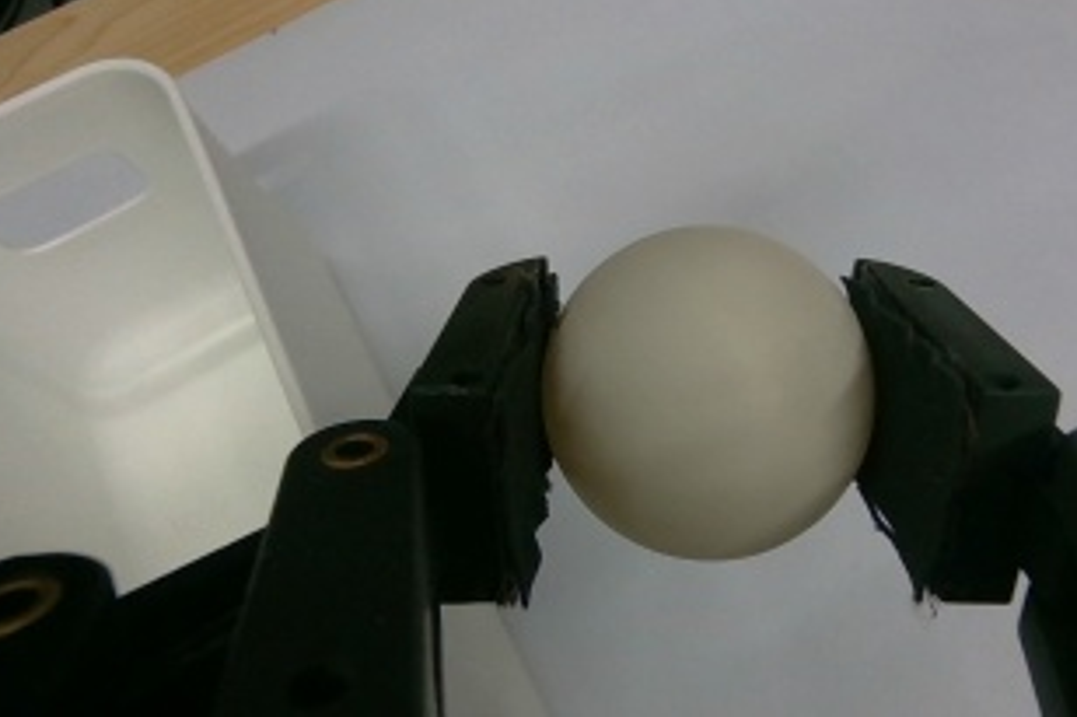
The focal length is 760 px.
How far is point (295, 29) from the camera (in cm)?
30.8
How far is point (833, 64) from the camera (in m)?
0.279
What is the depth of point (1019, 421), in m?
0.071
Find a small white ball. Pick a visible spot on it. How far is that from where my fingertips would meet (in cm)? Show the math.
Where the fingertips would meet: at (694, 348), depth ≈ 11.4 cm
Small white ball: at (708, 389), depth ≈ 8.3 cm
Forward = object depth - fingertip depth = 8.3 - 11.4 = -3.1 cm
Right of the fingertips ≈ -0.1 cm
Down from the fingertips ≈ 0.3 cm
Straight-line distance = √(forward² + right² + down²) = √((-3.1)² + (-0.1)² + 0.3²) = 3.1 cm
